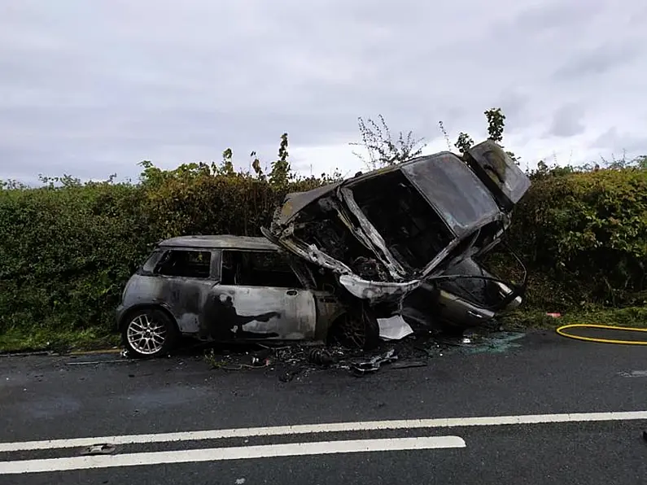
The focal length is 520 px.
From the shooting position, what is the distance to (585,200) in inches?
335

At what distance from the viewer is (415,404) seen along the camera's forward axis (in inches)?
185

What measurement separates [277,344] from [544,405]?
3.10m

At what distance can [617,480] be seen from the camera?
334cm

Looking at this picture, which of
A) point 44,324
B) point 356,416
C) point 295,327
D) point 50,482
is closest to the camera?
point 50,482

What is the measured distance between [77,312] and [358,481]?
6.11 meters

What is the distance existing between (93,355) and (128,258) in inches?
71.7

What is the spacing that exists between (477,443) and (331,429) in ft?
3.72

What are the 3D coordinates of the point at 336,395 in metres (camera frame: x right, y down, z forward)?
(0.13, 1.48, 5.02)

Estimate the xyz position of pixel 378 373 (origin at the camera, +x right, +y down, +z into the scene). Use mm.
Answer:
(587, 1416, 5586)

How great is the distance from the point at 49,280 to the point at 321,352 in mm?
4901

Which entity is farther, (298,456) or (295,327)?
(295,327)

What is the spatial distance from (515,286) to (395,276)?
212 centimetres

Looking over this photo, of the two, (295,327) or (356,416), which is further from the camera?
(295,327)

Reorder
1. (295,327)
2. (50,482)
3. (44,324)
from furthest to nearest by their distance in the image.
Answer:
(44,324)
(295,327)
(50,482)

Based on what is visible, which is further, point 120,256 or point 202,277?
point 120,256

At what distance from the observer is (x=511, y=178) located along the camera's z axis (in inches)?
273

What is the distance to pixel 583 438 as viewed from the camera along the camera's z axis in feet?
13.0

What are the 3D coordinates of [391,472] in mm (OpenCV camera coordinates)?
(455, 1550, 3496)

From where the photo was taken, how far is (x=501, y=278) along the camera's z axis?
7.88 meters

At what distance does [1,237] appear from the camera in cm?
832

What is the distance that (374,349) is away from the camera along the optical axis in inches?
247

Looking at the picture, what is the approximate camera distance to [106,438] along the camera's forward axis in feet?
13.7
